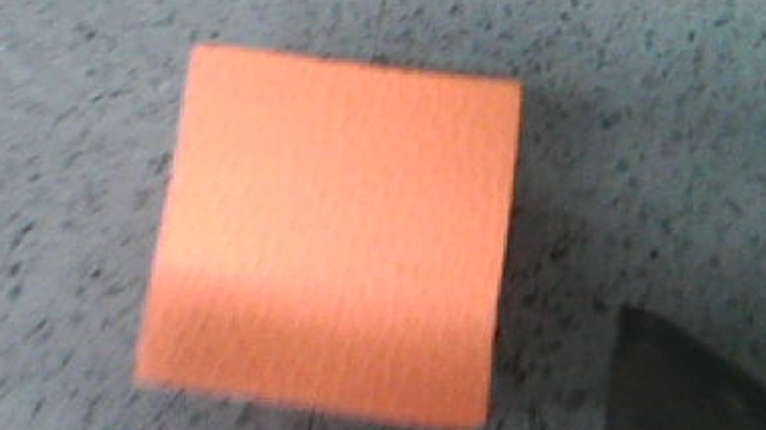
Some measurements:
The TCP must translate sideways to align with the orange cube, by 8 mm to the right.
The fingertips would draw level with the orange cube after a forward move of 57 mm.
